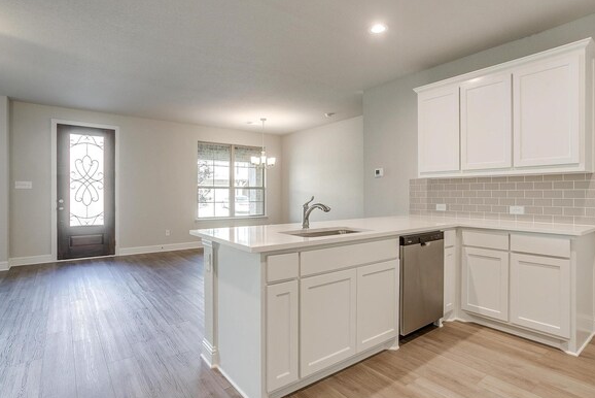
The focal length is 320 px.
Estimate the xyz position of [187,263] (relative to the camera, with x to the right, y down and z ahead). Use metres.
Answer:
(-1.86, 1.09, 5.46)

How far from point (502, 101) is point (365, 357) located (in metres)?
2.45

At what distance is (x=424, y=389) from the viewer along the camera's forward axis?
1.89m

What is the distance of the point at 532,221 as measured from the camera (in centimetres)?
290

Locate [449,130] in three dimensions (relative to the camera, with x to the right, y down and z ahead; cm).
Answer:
(153, -69, 317)

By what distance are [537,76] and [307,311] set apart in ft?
8.67

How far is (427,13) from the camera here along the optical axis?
105 inches

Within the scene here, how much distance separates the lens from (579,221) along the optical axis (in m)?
2.67

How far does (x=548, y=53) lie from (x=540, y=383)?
7.94 feet

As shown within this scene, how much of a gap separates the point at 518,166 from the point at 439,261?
1.07m

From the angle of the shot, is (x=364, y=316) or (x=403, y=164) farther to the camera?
(x=403, y=164)

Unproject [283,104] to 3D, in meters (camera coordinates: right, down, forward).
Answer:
(-0.23, -1.61, 5.48)

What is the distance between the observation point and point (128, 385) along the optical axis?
2.00 meters

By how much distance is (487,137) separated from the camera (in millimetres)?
2899

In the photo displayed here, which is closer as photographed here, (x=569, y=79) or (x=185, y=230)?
(x=569, y=79)

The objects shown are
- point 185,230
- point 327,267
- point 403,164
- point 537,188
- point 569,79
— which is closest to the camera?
point 327,267

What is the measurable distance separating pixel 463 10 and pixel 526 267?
214 centimetres

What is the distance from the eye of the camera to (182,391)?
192cm

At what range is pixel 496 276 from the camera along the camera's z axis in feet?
8.69

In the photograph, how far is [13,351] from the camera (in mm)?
2439

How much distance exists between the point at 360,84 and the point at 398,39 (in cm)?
127

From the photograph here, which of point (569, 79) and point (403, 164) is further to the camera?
point (403, 164)

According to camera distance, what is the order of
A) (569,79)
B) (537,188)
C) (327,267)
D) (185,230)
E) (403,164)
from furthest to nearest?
(185,230) → (403,164) → (537,188) → (569,79) → (327,267)
